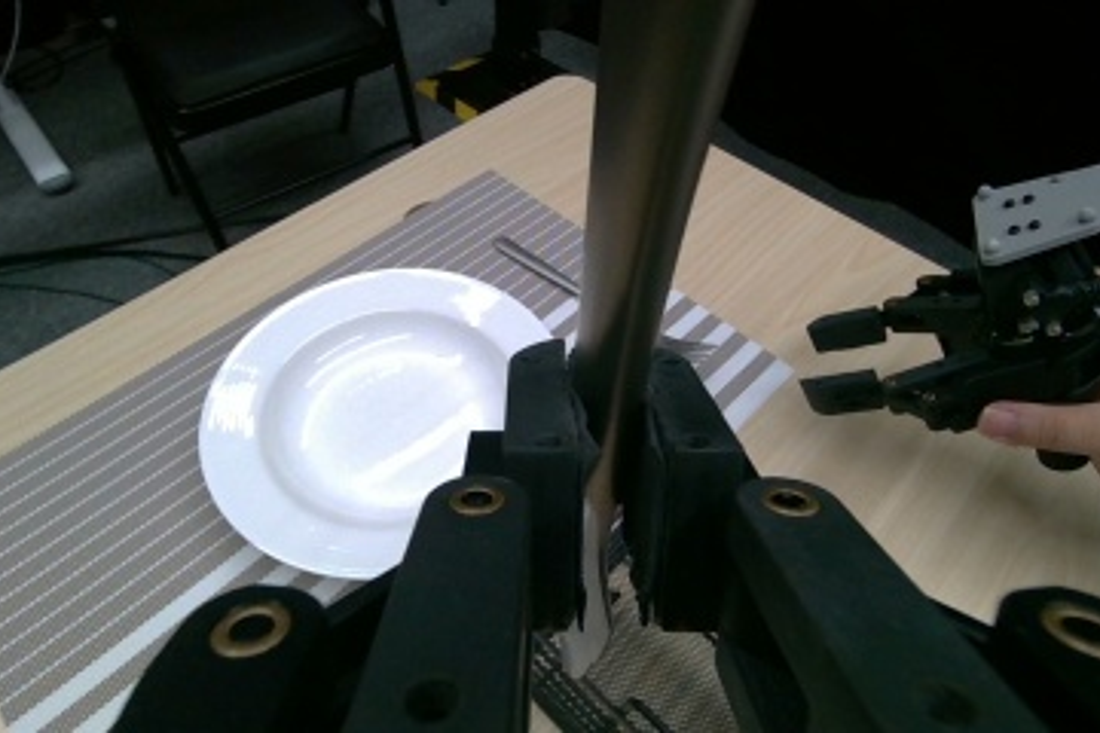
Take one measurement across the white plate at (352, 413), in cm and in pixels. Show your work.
Actual span ≈ 20.7 cm
Edges: (249, 543), (452, 271)
Span in the image = √((452 - 249)² + (543 - 271)²) = 339 px
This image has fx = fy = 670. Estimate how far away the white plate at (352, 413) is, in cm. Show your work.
Distance = focal length · actual span / span in the image = 670 · 20.7 / 339 = 40.9 cm
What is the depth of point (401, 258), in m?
0.50
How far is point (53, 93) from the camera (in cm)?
171.9
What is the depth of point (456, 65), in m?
1.78
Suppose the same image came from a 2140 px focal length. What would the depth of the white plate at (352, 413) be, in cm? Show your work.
Distance = focal length · actual span / span in the image = 2140 · 20.7 / 339 = 130.7 cm
